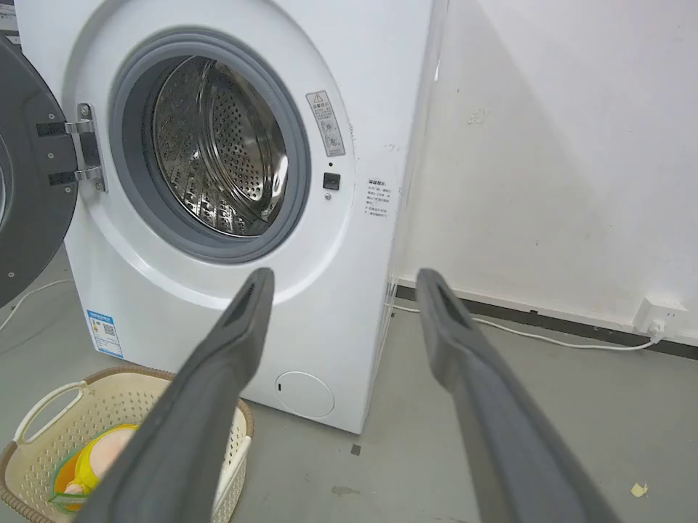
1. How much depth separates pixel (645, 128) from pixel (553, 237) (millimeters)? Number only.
150
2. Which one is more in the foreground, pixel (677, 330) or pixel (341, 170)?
pixel (341, 170)
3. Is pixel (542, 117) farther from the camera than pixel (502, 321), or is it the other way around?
pixel (502, 321)
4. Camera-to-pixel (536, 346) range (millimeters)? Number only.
984
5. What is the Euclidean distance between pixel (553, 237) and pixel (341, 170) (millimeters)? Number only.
718
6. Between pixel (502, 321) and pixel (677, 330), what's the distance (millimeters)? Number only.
426
